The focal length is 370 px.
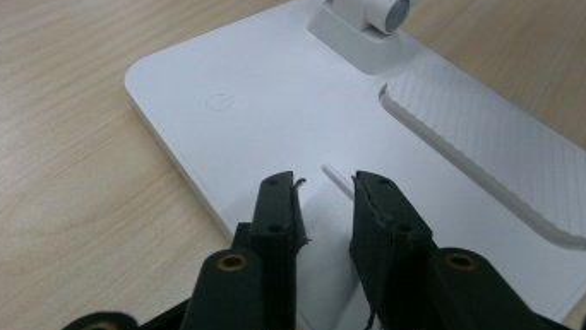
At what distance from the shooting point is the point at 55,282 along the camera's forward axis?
0.112 metres

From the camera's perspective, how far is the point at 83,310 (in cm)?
10.7

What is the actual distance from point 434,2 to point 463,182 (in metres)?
0.157

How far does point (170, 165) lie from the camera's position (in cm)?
14.3

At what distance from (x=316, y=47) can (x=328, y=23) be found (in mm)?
11

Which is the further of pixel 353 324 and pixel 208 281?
pixel 353 324

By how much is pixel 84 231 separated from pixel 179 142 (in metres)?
0.043

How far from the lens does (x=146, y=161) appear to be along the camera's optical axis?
0.469 feet

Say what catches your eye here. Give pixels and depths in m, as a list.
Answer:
- power symbol [218, 101]: 0.146 m

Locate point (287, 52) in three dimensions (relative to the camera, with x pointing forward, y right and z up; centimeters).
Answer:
(16.7, -0.3, 5.0)

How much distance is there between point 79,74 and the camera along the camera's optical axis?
0.173 meters

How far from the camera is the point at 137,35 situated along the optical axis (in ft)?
0.639

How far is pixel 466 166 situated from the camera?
0.413 ft

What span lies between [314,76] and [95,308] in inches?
4.54

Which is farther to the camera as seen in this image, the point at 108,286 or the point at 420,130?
the point at 420,130

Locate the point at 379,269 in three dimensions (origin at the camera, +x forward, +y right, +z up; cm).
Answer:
(7.6, 1.8, -2.2)

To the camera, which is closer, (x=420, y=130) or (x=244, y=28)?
(x=420, y=130)

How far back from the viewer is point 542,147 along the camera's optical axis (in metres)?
0.131
